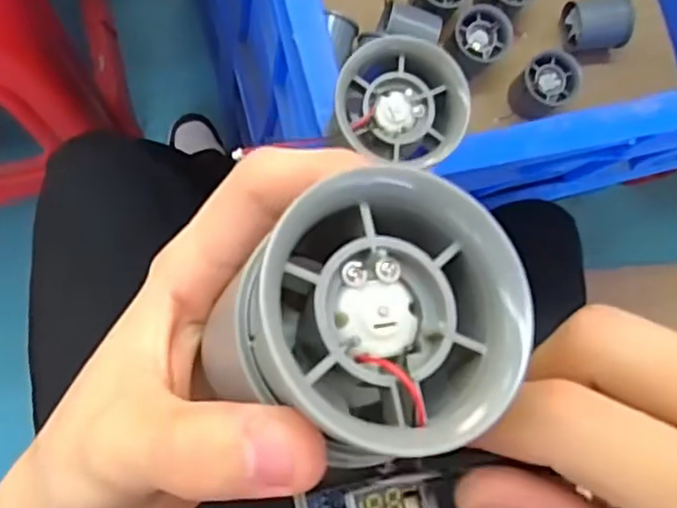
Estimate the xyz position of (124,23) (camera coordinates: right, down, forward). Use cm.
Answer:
(-33.3, -35.9, 101.4)

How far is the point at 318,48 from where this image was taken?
328 mm

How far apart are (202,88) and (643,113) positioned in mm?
778

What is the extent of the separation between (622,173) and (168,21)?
0.675 m

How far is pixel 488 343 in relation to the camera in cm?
14.3

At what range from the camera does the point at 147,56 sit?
101.1 centimetres

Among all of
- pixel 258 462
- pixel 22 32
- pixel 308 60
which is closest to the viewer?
pixel 258 462

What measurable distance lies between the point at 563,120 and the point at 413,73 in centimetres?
9.8

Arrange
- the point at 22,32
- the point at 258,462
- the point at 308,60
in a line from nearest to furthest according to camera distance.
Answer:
the point at 258,462, the point at 308,60, the point at 22,32

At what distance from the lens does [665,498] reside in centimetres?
12.7

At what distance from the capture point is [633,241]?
1071 millimetres

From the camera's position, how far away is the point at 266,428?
13.1 centimetres

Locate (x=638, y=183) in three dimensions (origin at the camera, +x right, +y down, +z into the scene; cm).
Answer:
(44.4, -10.4, 102.0)

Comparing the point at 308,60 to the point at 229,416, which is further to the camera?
the point at 308,60

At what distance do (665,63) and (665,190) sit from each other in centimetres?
34.4

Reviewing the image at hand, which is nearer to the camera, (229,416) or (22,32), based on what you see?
(229,416)

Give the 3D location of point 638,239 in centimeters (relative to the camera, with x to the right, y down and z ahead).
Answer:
(46.6, -2.2, 107.0)

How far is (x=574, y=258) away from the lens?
588 millimetres

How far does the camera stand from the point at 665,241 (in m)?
1.065

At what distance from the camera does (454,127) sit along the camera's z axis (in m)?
0.285

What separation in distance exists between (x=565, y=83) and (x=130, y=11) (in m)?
0.669

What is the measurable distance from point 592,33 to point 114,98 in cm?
56.0

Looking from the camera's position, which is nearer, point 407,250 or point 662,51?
point 407,250
